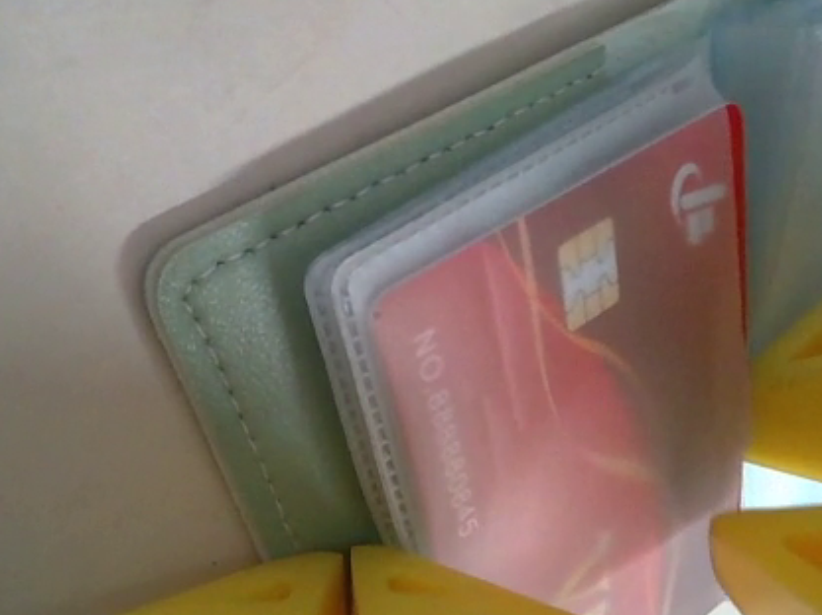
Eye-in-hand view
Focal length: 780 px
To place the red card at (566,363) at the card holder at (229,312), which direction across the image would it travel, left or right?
left

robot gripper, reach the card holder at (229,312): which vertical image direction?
up

